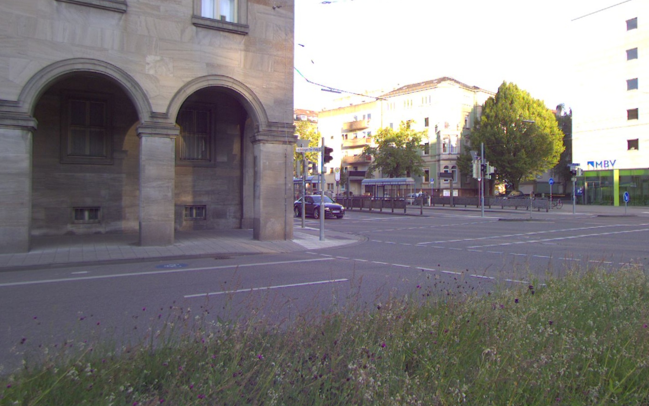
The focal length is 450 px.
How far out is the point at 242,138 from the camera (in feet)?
58.6

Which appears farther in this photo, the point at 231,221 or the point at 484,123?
the point at 484,123

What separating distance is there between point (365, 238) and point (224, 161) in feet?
20.8

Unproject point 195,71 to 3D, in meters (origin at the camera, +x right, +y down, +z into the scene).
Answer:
(-3.96, -3.90, 13.75)

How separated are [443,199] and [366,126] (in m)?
31.2

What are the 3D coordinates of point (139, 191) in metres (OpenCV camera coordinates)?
(-5.34, -0.33, 13.07)

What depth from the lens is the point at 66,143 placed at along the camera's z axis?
607 inches

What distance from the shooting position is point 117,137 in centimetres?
1589

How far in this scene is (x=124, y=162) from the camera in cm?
1604

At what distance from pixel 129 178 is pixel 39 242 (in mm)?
3974

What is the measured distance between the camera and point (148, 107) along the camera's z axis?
13105mm

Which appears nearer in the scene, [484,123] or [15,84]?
[15,84]

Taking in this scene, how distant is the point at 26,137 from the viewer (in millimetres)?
11863

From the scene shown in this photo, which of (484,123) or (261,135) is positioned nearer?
(261,135)

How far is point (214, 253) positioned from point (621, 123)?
178ft

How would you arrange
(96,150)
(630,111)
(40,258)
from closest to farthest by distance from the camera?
(40,258) → (96,150) → (630,111)

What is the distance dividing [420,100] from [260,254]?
5755 centimetres

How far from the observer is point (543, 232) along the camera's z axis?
16667 mm

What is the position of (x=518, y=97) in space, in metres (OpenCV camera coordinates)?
(25.07, -13.11, 56.32)

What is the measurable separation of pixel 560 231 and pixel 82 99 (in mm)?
18096

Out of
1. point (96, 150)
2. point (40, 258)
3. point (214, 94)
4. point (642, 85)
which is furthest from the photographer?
point (642, 85)

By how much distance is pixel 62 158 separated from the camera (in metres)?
15.1

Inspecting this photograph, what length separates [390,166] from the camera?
63347 millimetres
